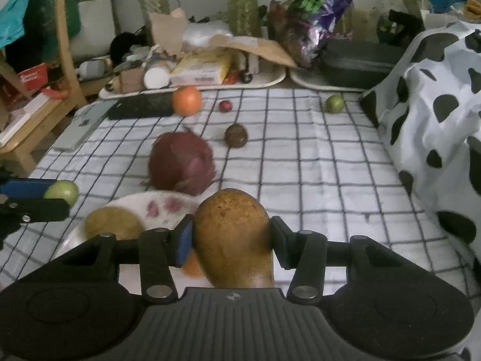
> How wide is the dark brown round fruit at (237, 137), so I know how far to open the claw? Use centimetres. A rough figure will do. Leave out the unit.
3
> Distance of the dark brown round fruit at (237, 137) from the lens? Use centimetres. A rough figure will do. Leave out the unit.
33
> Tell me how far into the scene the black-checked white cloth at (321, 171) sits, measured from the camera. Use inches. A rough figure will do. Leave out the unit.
11
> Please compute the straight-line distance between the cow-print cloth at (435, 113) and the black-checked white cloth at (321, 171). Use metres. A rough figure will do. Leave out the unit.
0.18
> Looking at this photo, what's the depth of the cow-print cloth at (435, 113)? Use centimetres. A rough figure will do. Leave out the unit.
24
